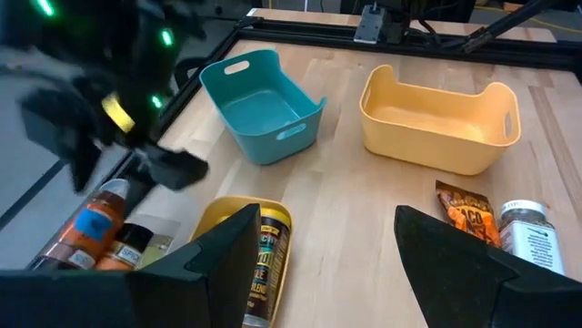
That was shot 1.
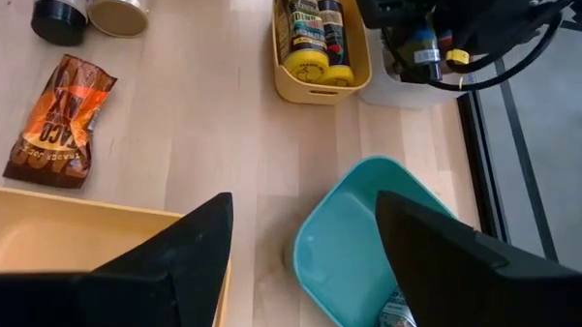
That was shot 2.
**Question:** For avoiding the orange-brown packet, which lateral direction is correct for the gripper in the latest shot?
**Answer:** right

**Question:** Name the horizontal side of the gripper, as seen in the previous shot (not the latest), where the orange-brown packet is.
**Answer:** right

